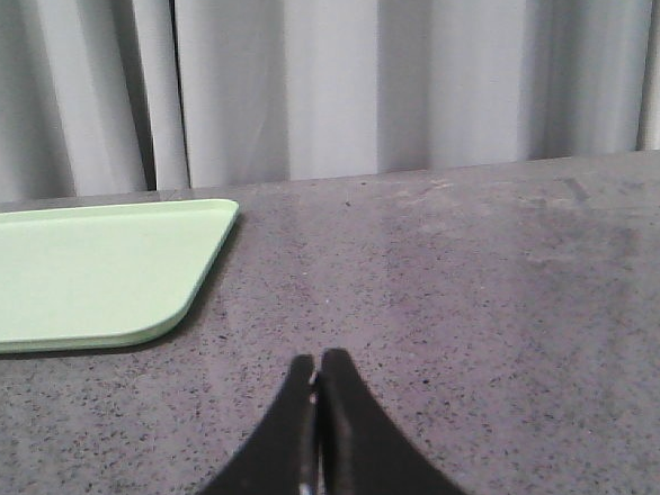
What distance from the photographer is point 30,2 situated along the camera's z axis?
609 mm

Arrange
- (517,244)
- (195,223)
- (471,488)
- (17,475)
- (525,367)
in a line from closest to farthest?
(471,488) → (17,475) → (525,367) → (517,244) → (195,223)

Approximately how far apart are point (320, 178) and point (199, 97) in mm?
167

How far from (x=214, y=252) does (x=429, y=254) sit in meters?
0.166

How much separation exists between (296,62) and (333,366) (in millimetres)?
571

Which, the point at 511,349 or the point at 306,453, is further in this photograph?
the point at 511,349

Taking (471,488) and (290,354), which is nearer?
(471,488)

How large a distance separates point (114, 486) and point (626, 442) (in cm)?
21.0

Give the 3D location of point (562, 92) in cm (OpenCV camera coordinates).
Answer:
(26.9, -17.9, 65.2)

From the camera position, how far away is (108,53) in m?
0.624

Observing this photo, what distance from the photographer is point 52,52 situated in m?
0.618

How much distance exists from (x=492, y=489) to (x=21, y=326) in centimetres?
29.9

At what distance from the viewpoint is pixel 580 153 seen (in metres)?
0.673

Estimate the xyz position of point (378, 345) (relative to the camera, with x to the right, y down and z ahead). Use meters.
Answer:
(0.027, 0.055, 0.311)

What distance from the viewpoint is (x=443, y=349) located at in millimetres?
303

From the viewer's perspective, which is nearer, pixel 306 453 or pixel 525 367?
pixel 306 453

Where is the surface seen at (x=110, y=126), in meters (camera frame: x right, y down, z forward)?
(-0.258, -0.143, 0.649)

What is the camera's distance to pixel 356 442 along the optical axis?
0.258 feet

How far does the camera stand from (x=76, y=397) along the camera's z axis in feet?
0.939

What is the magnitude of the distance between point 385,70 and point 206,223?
0.273 m

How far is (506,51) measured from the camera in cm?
62.0

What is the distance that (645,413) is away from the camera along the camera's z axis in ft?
0.810

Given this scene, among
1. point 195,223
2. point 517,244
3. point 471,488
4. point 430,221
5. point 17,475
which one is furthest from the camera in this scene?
point 195,223
